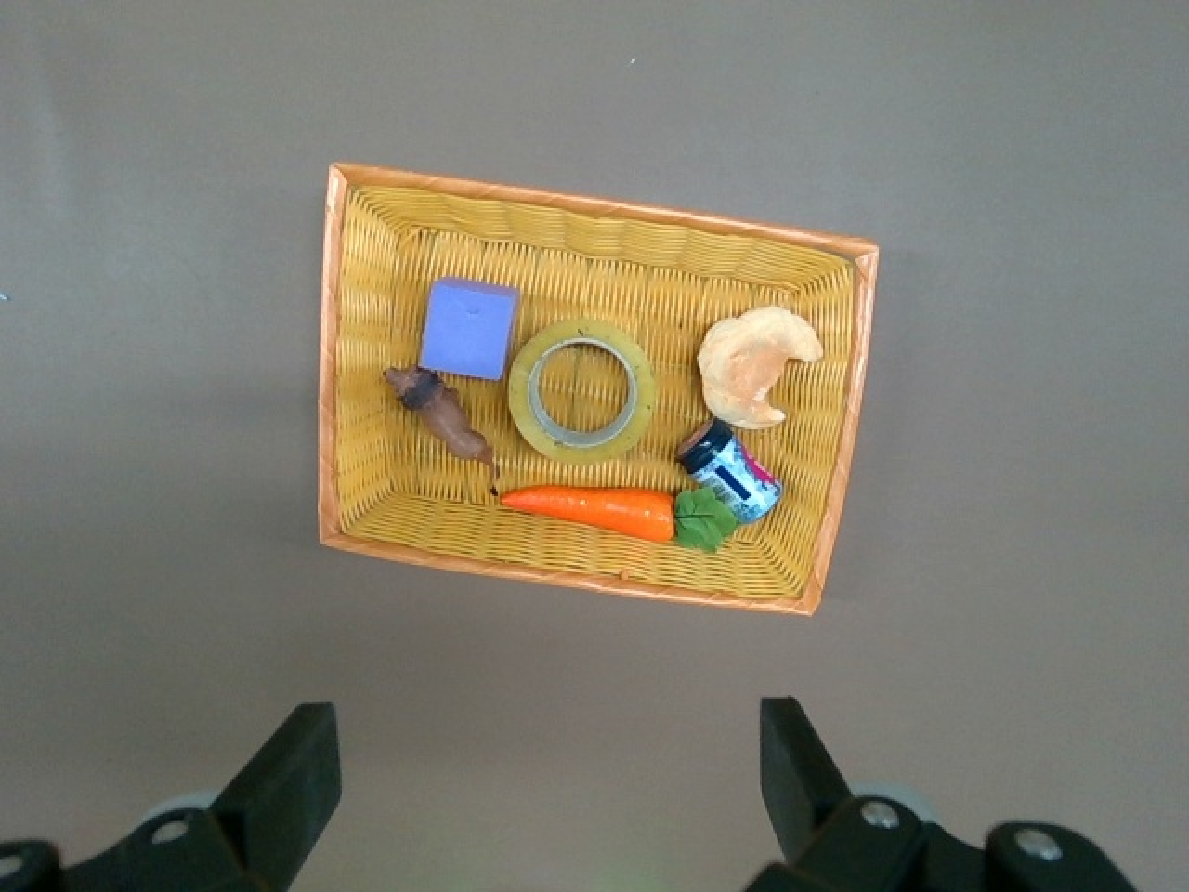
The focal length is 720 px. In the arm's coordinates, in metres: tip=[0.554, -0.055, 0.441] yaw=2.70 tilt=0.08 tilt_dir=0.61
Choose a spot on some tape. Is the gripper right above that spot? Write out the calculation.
Tape: pixel (576, 446)
Going straight down, the gripper lands at: (600, 426)
Error right in the picture ≈ -0.019 m
Error up in the picture ≈ -0.013 m
Picture right, in the arm's axes = (cos(yaw), sin(yaw)) = (cos(2.70), sin(2.70)) = (-0.904, 0.427)
Picture up, in the arm's axes = (-sin(yaw), cos(yaw)) = (-0.427, -0.904)
Move = error right × picture right + error up × picture up = -0.019 × (-0.904, 0.427) + (-0.013) × (-0.427, -0.904) = (0.023, 0.004) m
Goal = tip + move = (0.554, -0.055) + (0.023, 0.004) = (0.577, -0.051) m
Length of the move = √(0.023² + 0.004²) = 0.023 m
Lined up (within 0.02 m)? 0.023 ≥ 0.02, so no
